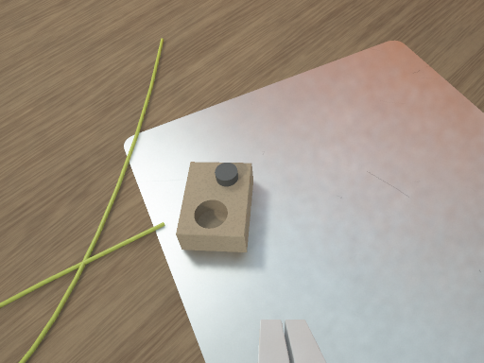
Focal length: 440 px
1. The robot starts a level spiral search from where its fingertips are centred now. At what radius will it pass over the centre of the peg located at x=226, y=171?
about 16.5 centimetres
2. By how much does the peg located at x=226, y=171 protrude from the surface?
about 0.8 centimetres
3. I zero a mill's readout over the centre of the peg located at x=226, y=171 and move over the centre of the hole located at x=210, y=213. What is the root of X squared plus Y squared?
about 3.3 centimetres
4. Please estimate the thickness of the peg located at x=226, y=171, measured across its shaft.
about 1.7 centimetres
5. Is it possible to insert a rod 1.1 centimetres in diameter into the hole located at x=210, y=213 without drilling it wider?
yes
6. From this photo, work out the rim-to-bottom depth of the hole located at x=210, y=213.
about 1.3 centimetres
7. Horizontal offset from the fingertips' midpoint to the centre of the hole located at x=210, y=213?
about 13.8 centimetres
